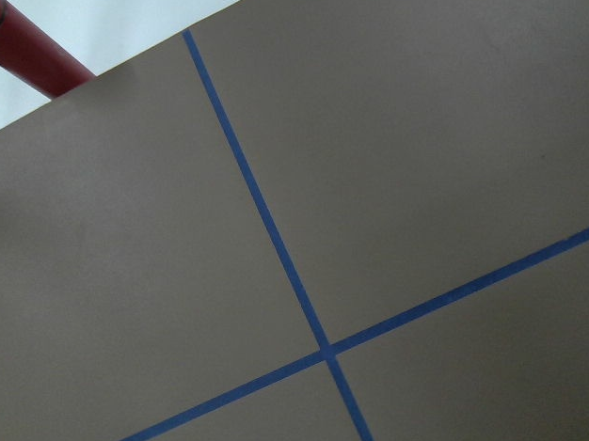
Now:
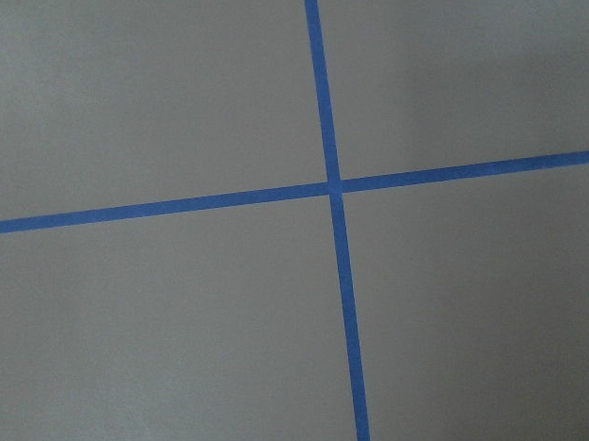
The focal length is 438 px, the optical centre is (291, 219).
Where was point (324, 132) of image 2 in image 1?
[305, 310]
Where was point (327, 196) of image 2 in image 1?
[324, 362]
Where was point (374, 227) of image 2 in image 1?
[371, 376]
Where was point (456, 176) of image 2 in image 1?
[422, 313]
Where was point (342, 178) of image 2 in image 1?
[330, 343]
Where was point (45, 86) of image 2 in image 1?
[95, 340]
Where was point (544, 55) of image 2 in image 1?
[454, 196]
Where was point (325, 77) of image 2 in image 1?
[293, 268]
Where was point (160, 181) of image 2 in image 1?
[192, 389]
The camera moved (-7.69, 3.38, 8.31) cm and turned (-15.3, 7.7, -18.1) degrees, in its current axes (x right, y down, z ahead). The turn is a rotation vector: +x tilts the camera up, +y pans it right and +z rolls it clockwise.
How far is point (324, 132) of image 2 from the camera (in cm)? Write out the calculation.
In image 1: (305, 310)
Lens distortion: small
Corrected for the turn = (305, 310) rotated by (15.3, -7.7, 18.1) degrees = (236, 184)
Parallax in x = 236 − 324 = -88 px
Pixels from centre = 236 − 291 = -55 px
Depth = (focal length × move right − pixels from centre × move ahead) ÷ parallax = (438 × (-7.69) − (-55) × 8.31) ÷ (-88) = (-3368.22 − (-457.05)) ÷ (-88) = -2911.17 ÷ (-88) = 33.1 cm
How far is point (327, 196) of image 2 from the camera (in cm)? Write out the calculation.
In image 1: (324, 362)
Lens distortion: small
Corrected for the turn = (324, 362) rotated by (15.3, -7.7, 18.1) degrees = (239, 236)
Parallax in x = 239 − 327 = -88 px
Pixels from centre = 239 − 291 = -52 px
Depth = (focal length × move right − pixels from centre × move ahead) ÷ parallax = (438 × (-7.69) − (-52) × 8.31) ÷ (-88) = (-3368.22 − (-432.12)) ÷ (-88) = -2936.1 ÷ (-88) = 33.4 cm
